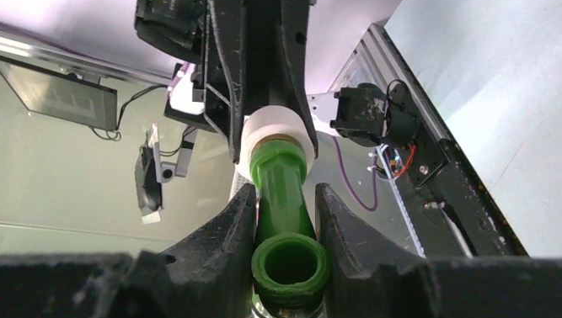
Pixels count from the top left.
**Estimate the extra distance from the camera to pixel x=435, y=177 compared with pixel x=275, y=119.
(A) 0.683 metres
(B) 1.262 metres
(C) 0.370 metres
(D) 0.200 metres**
C

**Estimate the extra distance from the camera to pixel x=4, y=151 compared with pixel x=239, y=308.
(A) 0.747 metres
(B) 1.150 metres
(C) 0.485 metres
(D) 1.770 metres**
B

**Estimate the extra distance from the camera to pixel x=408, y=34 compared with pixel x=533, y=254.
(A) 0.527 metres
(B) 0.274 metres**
B

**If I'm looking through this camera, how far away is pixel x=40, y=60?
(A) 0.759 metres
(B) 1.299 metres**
A

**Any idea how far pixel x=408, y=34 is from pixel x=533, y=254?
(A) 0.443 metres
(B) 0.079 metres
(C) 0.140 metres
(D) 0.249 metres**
A

